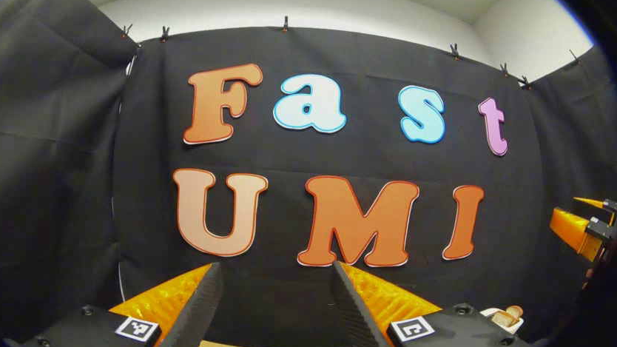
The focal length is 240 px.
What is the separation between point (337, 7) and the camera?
0.917 metres

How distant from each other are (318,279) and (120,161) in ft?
2.820

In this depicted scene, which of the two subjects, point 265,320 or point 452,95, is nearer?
point 265,320

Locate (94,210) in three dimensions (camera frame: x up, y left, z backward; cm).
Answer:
(-15.5, 74.3, -56.9)

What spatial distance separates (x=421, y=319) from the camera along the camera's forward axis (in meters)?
0.070

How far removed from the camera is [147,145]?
0.735 metres

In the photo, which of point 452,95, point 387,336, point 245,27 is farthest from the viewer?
point 245,27

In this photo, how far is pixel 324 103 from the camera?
724mm

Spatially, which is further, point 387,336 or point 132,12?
point 132,12

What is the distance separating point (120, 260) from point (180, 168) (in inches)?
20.84

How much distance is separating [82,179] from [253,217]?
2.012ft

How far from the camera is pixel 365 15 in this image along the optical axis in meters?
0.924

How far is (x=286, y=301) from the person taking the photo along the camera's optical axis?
63.7 centimetres

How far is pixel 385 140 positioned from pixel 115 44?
116.2cm

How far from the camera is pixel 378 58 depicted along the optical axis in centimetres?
76.2

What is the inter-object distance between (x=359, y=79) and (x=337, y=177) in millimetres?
393

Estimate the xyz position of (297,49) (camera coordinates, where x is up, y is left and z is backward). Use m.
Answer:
(0.533, 0.024, -0.790)

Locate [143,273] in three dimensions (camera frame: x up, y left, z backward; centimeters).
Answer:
(-46.0, 63.4, -68.8)

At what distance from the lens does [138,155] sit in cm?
72.3

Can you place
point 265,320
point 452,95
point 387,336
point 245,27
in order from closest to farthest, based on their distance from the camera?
point 387,336
point 265,320
point 452,95
point 245,27

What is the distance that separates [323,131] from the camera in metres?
0.704

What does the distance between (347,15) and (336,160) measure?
0.869 meters
